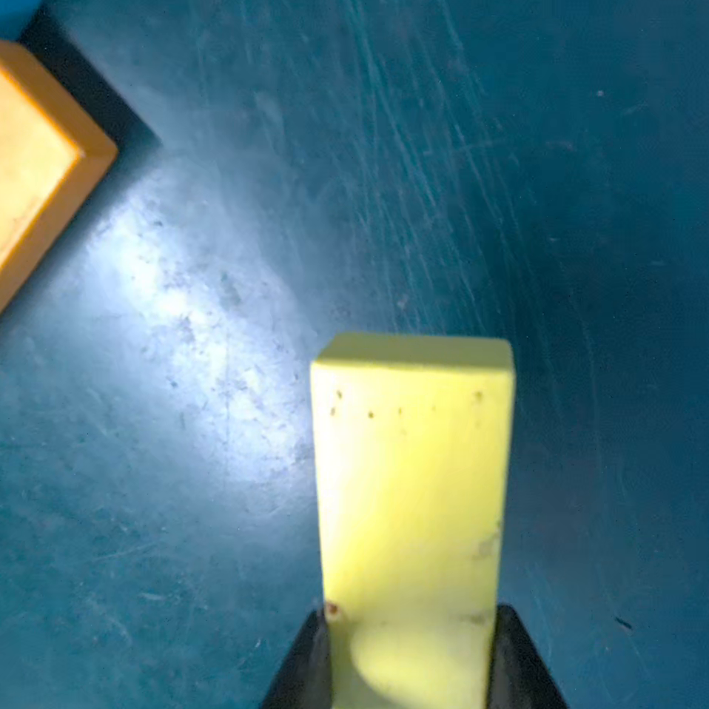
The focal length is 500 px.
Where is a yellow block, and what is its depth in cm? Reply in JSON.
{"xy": [411, 400], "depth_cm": 7.0}
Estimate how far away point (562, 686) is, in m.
0.153
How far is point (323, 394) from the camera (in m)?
0.072
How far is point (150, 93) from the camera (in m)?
0.111
